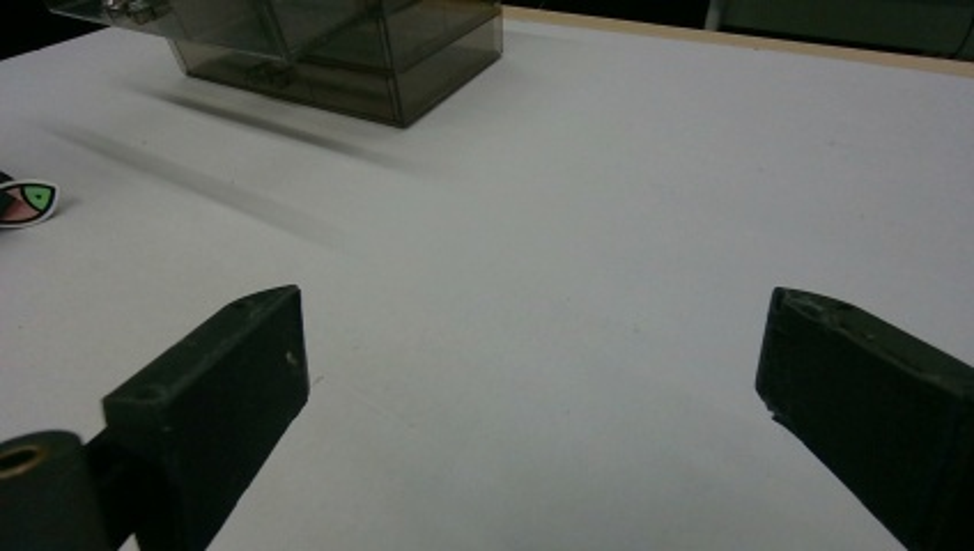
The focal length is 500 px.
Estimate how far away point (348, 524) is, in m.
0.148
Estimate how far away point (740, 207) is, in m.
0.244
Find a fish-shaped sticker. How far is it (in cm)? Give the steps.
Position in the image: (28, 196)
Edge pixels: (29, 180), (29, 223)
Size in the image = 223 - 180 = 43 px
Physical size ≈ 2.4 cm
Distance from the camera = focal length * physical size / size in the image = 500 * 2.4 / 43 = 27.9 cm
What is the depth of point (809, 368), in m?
0.081
